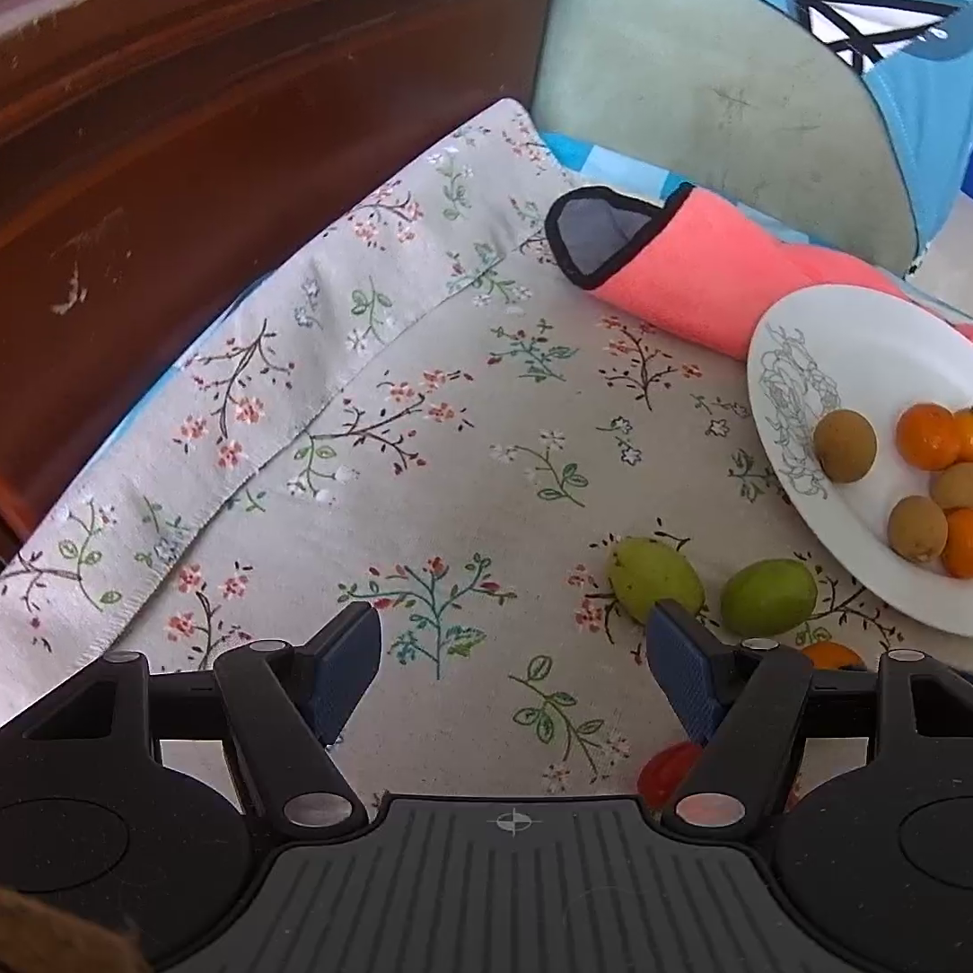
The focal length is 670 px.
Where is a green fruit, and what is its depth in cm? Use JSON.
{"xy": [647, 572], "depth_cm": 21.6}
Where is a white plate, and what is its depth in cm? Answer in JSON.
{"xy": [872, 354], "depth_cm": 32.1}
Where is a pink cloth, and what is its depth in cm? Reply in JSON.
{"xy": [712, 272], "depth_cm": 32.0}
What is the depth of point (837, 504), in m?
0.255
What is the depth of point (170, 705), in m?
0.083
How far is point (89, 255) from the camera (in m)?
0.183
